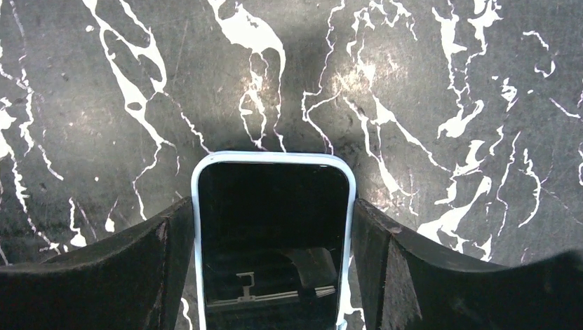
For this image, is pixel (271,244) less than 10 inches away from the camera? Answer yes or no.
Yes.
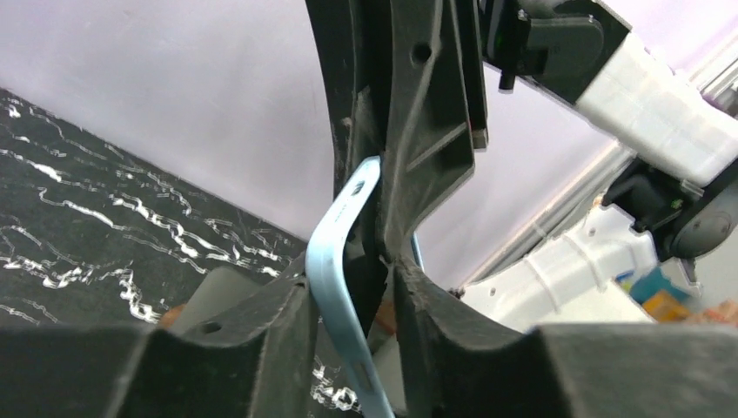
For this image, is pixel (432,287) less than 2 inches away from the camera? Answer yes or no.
No.
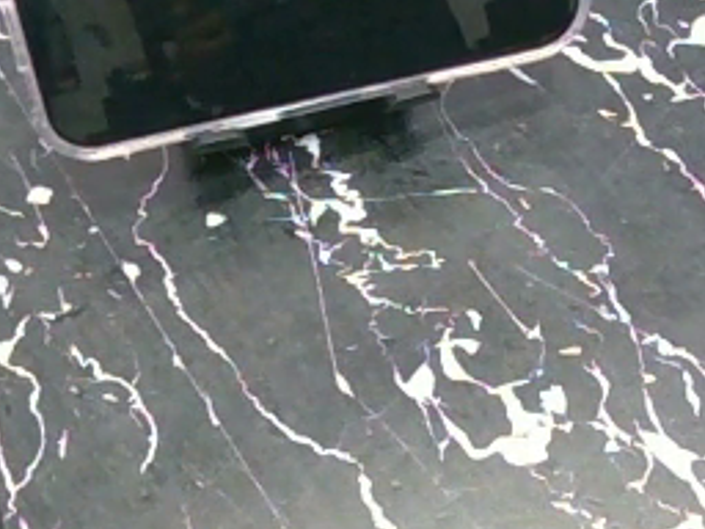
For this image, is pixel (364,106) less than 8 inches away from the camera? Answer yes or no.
No.
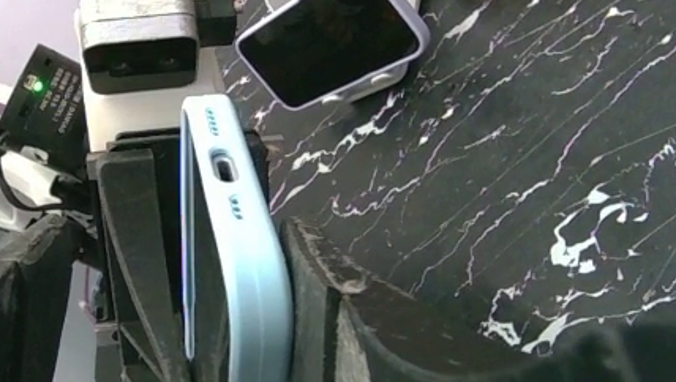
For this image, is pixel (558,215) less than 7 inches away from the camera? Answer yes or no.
No.
